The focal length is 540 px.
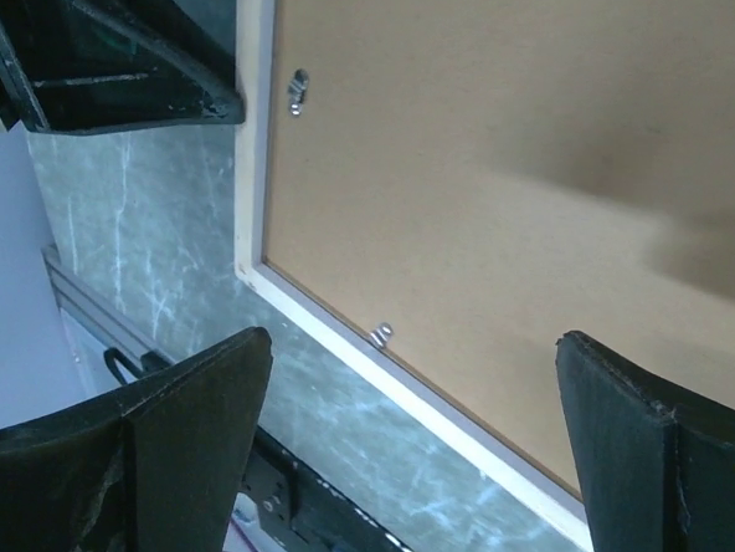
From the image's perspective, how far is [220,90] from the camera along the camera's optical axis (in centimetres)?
25.1

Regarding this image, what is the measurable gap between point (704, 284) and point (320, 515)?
0.341m

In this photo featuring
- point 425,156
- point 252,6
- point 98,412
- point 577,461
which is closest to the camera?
point 98,412

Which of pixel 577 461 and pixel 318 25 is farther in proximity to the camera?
pixel 318 25

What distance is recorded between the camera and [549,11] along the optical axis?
15.6cm

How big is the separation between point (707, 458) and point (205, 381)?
0.294ft

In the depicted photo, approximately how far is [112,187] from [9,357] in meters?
0.320

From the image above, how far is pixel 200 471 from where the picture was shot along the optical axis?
4.33 inches

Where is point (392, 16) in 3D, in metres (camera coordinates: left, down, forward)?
(-0.010, -0.093, 0.193)

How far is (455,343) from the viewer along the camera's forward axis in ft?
0.762

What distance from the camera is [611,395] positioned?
0.097 metres

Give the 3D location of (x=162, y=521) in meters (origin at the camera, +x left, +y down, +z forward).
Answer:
(0.034, 0.041, 0.095)

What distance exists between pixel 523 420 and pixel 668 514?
152mm

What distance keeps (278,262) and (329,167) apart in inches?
3.00

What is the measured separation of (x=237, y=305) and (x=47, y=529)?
310mm

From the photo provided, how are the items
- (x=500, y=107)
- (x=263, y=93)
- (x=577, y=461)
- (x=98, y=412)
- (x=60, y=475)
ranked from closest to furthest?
(x=60, y=475)
(x=98, y=412)
(x=577, y=461)
(x=500, y=107)
(x=263, y=93)

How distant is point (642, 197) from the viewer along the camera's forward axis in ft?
0.515

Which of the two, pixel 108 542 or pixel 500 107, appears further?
pixel 500 107

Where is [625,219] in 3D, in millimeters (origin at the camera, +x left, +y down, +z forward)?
(-82, -18, 162)

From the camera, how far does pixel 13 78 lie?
9.14 inches

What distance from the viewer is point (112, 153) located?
0.419 metres

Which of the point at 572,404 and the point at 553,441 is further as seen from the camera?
the point at 553,441

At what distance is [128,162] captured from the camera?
1.330 feet
